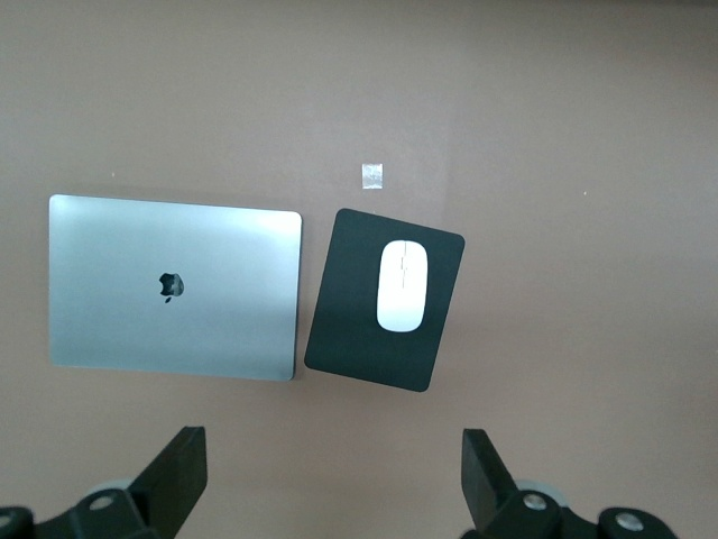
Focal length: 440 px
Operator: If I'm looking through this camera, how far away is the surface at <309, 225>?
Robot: 53.4 cm
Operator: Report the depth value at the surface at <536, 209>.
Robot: 53.7 cm
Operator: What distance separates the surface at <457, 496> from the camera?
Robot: 57.6 cm
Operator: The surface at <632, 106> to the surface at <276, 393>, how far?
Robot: 56.7 cm
